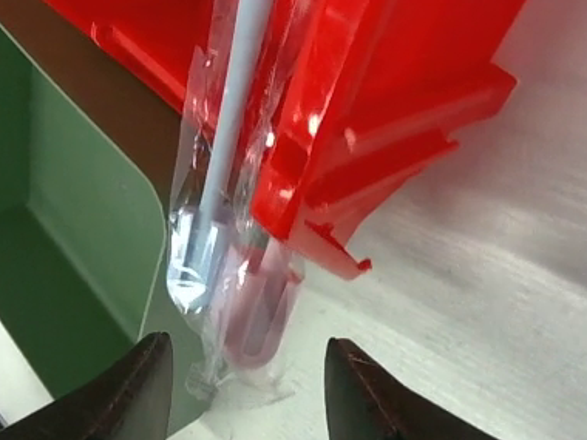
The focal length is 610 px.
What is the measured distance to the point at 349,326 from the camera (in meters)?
0.219

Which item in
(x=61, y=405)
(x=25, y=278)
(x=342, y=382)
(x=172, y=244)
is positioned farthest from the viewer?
(x=25, y=278)

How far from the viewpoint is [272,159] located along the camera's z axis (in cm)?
10.8

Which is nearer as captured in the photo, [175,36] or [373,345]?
[175,36]

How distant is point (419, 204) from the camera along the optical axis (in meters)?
0.184

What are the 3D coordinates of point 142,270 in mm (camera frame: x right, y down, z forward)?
(-79, 27, 314)

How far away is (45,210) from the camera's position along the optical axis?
15.03 inches

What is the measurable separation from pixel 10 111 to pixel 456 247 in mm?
273

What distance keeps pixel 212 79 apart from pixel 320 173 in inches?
2.53

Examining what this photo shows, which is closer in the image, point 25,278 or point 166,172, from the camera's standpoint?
point 166,172

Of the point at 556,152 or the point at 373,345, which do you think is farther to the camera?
the point at 373,345

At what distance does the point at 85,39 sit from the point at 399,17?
0.147 metres

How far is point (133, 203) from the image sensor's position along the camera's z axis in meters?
0.302

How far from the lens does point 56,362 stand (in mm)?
316

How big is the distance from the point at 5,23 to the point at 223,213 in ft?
0.380

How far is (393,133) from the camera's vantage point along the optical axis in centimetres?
11.1

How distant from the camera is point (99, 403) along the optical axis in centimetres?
9.3

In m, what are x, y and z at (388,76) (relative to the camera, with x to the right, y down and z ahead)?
(0.017, -0.026, 0.112)

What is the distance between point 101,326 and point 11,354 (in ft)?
0.874

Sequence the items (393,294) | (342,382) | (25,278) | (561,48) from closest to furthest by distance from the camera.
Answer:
(342,382) → (561,48) → (393,294) → (25,278)

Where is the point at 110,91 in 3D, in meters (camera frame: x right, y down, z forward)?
(-0.060, -0.042, 0.199)

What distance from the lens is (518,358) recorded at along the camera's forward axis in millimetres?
175

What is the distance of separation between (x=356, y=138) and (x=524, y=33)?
0.073 metres
